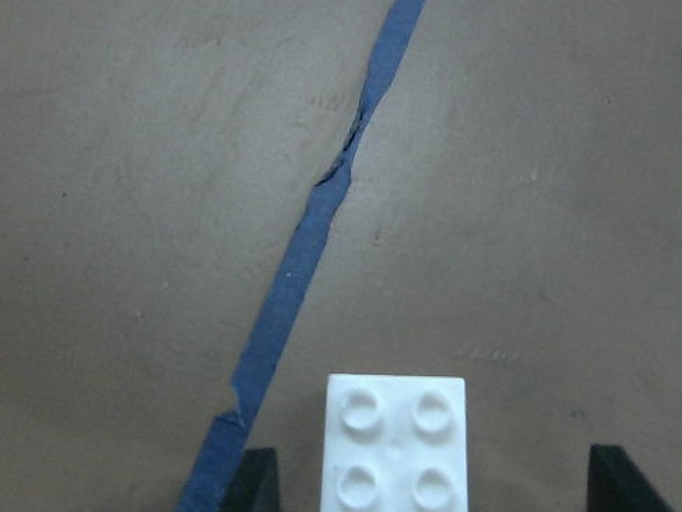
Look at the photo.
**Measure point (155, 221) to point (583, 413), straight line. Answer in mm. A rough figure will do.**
Approx. 128mm

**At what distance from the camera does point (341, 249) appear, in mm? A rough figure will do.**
Approx. 184mm

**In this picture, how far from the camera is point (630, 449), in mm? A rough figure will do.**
Approx. 159mm

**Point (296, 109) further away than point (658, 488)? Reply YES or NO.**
YES

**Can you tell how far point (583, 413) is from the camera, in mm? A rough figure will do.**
Approx. 163mm

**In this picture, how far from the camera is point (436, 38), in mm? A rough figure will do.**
Approx. 208mm

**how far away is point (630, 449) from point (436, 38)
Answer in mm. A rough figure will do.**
Approx. 135mm

